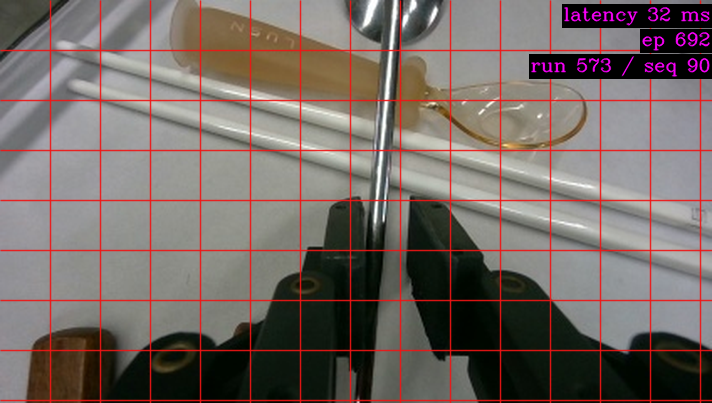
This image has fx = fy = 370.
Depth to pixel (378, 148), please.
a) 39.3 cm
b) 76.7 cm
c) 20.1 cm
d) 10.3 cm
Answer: d
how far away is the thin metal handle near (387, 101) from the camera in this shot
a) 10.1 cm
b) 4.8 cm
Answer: a
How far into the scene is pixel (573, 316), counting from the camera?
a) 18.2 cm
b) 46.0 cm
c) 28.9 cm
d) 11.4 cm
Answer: d
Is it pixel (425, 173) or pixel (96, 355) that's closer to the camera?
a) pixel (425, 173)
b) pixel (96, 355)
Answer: b
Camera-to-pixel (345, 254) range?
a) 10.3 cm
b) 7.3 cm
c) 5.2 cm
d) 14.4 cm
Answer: b
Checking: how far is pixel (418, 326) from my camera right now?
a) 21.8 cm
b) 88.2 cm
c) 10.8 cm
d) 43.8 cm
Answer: c
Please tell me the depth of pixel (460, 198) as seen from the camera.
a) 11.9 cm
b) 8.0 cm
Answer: a
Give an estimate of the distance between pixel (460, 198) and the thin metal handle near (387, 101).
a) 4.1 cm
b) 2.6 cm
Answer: a
